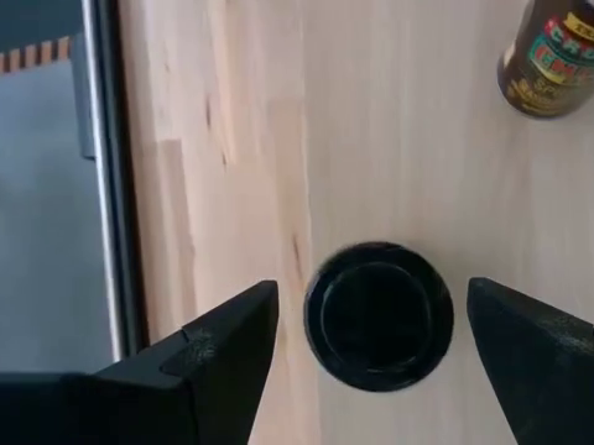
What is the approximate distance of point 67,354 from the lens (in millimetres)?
1390

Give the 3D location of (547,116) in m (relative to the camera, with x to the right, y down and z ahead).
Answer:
(0.125, -0.053, 0.187)

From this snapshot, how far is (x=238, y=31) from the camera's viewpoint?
1.321ft

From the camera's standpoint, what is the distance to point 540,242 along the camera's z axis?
190 millimetres

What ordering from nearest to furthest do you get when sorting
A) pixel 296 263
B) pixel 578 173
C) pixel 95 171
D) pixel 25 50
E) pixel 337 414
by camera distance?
pixel 578 173
pixel 337 414
pixel 296 263
pixel 95 171
pixel 25 50

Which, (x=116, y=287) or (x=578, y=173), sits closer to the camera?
(x=578, y=173)

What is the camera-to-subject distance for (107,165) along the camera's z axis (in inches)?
16.57

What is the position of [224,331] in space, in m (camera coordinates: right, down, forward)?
(-0.013, 0.020, 0.075)

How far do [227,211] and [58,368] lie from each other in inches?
52.05

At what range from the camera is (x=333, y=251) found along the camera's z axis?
21.9 centimetres

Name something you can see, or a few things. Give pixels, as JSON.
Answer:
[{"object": "black-capped jar", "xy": [379, 317]}]

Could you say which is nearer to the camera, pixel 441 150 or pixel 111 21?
pixel 441 150

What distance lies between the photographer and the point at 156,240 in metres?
0.42

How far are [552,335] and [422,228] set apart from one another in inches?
5.49

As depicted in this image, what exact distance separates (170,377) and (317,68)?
20.0 cm

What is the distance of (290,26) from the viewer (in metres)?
0.39

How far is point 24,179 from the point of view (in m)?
1.45

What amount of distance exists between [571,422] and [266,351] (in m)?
0.06
